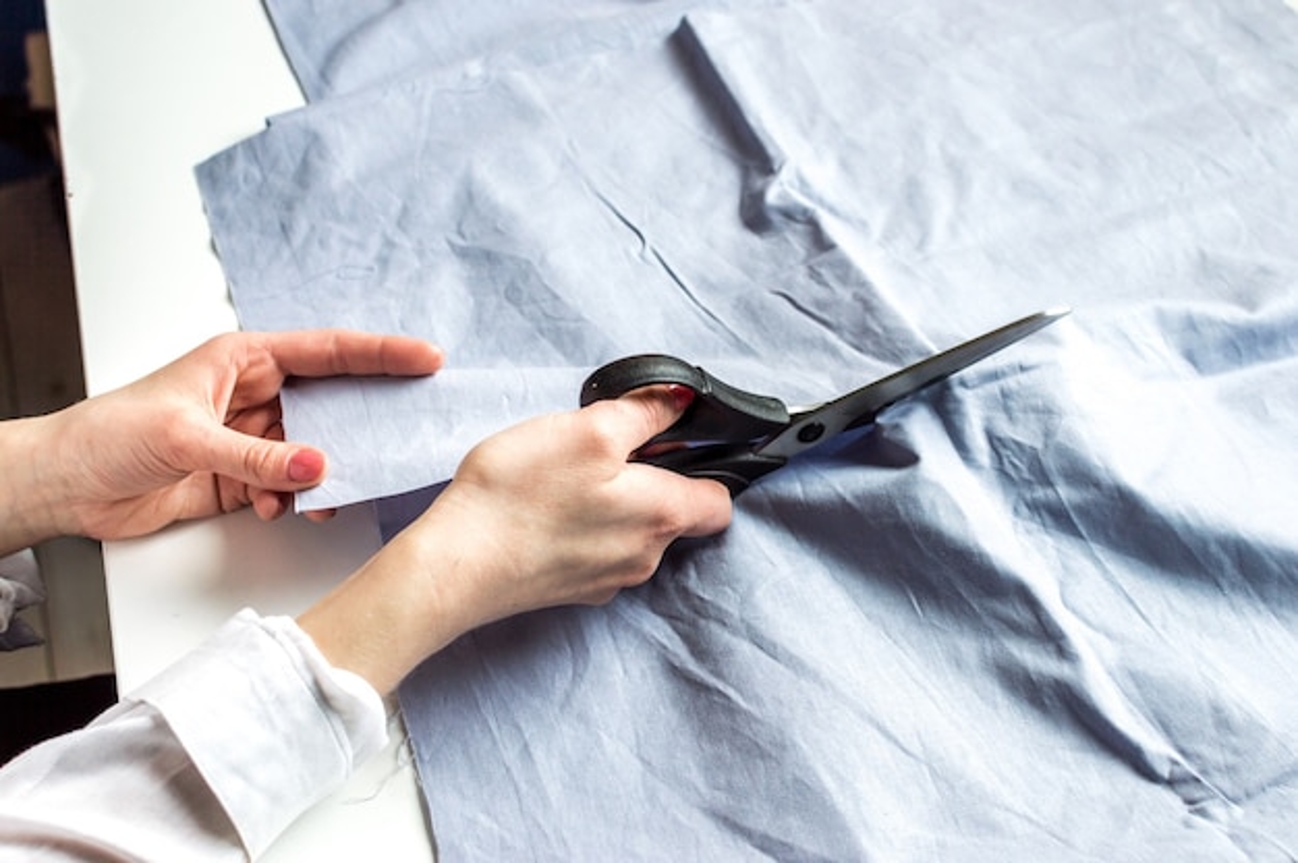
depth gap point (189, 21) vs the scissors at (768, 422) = 27 cm
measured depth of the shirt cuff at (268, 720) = 70 cm
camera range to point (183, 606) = 78 cm
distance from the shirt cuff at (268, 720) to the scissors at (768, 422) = 23 cm
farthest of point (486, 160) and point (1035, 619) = Point (486, 160)
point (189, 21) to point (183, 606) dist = 41 cm
